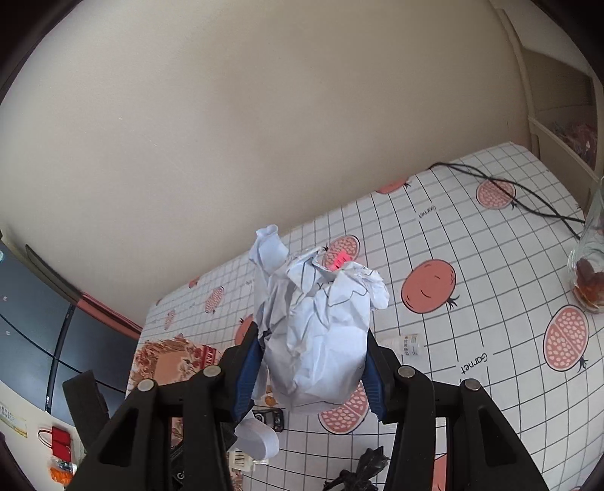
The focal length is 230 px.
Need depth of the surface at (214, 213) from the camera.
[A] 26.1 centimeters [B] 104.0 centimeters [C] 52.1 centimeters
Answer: C
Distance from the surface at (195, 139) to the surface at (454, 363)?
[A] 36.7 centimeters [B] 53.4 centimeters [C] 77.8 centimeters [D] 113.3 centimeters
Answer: B
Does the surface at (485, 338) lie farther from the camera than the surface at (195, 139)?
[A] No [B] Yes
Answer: A
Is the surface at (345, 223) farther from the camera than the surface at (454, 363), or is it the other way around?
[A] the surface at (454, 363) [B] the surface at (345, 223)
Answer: B
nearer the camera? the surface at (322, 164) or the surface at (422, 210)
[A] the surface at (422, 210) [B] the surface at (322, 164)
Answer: A
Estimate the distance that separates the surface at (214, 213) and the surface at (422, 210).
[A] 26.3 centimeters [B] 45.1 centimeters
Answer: B
